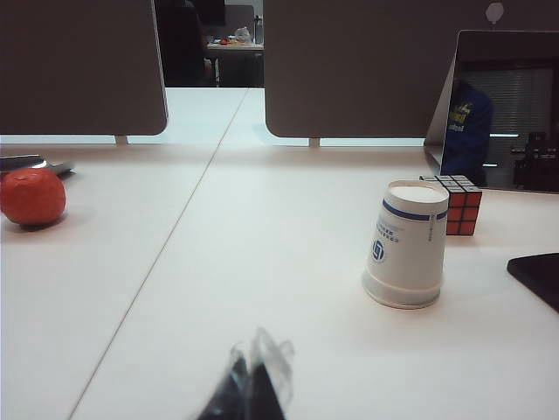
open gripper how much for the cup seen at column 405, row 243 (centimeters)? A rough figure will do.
~6 cm

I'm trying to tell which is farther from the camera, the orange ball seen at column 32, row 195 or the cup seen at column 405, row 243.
the orange ball

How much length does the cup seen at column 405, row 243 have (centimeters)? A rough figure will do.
~12 cm

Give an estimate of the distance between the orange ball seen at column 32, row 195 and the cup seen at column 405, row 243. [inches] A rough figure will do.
~17 in

